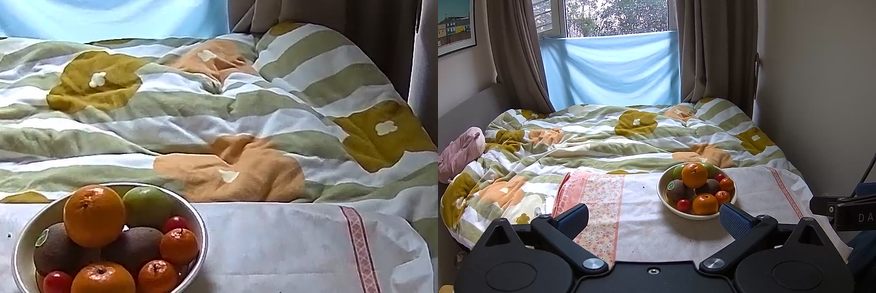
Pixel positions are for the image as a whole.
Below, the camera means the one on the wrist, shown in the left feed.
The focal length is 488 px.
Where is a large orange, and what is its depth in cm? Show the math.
Location: (94, 214)
Edge pixels: (62, 218), (126, 218)
Span in pixels = 126 - 62 = 64 px
Physical span ≈ 6.2 cm
Depth = focal length × physical span / span in pixels = 488 × 6.2 / 64 = 47.3 cm
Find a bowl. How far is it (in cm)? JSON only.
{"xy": [29, 285], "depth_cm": 45.5}
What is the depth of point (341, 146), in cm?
95.3
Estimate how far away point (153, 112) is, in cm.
104.6
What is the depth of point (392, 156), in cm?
91.0
